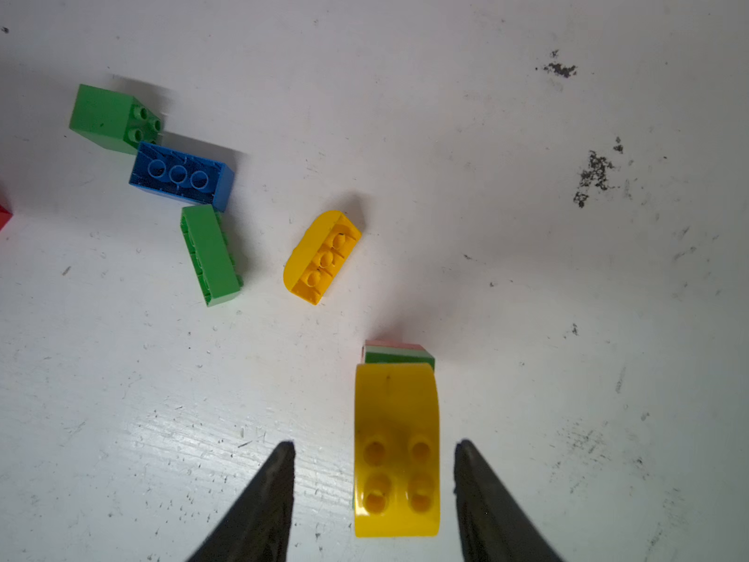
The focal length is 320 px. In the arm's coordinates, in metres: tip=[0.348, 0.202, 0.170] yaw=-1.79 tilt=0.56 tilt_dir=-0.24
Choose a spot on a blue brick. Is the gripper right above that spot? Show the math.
Blue brick: at (179, 176)
Going straight down, the gripper lands at: (377, 433)
Error right in the image ≈ -0.150 m
Error up in the image ≈ 0.136 m
Image right, in the arm's axes = (cos(yaw), sin(yaw)) = (cos(-1.79), sin(-1.79)) = (-0.217, -0.976)
Image up, in the arm's axes = (-sin(yaw), cos(yaw)) = (0.976, -0.217)
Move = error right * image right + error up * image up = -0.150 * (-0.217, -0.976) + 0.136 * (0.976, -0.217) = (0.165, 0.117) m
New position = tip + move = (0.348, 0.202) + (0.165, 0.117) = (0.513, 0.319) m
Length of the move = sqrt(0.165^2 + 0.117^2) = 0.202 m
Lined up (within 0.02 m)? 0.202 >= 0.02, so no
